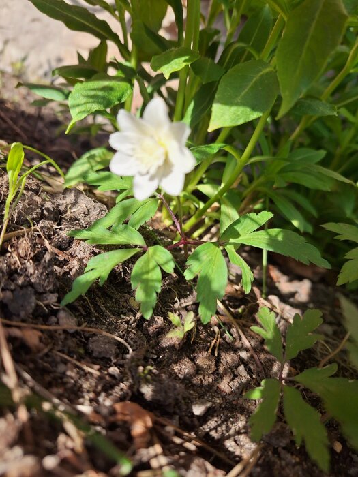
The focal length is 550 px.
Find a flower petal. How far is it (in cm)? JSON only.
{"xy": [132, 124], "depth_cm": 20.4}
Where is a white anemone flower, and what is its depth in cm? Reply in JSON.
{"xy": [151, 150], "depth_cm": 20.6}
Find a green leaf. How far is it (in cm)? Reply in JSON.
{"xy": [284, 245], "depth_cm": 23.7}
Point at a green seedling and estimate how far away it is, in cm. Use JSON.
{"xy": [181, 326], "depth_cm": 24.2}
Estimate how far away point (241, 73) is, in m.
0.227
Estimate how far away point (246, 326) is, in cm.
26.5
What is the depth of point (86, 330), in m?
0.224
